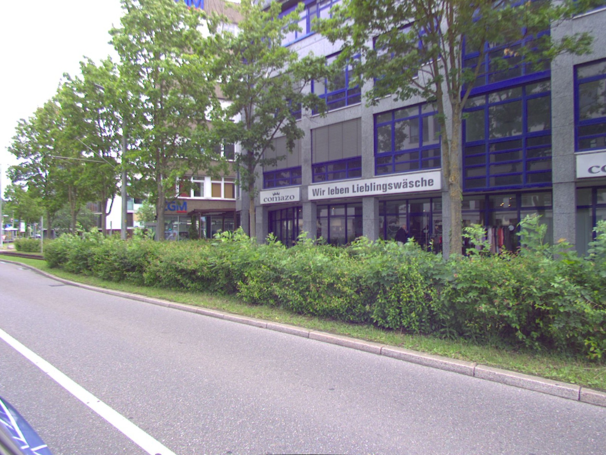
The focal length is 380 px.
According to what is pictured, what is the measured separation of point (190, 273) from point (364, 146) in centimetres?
1073

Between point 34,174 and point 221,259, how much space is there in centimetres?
3908

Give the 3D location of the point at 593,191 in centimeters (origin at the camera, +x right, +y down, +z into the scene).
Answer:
(1075, -130, 1383)

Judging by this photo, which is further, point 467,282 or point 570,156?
point 570,156

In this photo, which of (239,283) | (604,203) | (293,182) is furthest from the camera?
(293,182)

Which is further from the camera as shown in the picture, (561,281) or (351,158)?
(351,158)

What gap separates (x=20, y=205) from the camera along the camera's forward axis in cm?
6676

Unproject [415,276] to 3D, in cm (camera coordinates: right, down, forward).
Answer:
(158, 66, 528)

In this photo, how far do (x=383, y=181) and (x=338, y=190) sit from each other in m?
2.51

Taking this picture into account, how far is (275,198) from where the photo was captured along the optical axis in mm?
20976

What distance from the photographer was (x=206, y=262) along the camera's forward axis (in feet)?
28.6

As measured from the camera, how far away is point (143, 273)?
10.6 metres

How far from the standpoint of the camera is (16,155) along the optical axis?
113 ft

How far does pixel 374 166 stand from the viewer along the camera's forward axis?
1706 centimetres

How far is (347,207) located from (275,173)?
4445 mm

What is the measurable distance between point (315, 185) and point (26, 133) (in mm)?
32501

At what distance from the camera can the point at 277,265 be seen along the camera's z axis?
7094mm

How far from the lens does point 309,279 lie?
6.43 meters

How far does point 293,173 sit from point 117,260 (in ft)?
37.0

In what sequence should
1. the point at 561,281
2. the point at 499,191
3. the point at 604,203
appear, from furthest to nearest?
the point at 499,191, the point at 604,203, the point at 561,281

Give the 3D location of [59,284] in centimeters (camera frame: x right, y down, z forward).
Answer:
(-833, 190, 1307)

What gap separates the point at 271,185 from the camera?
21.7m

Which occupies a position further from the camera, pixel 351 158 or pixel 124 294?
pixel 351 158
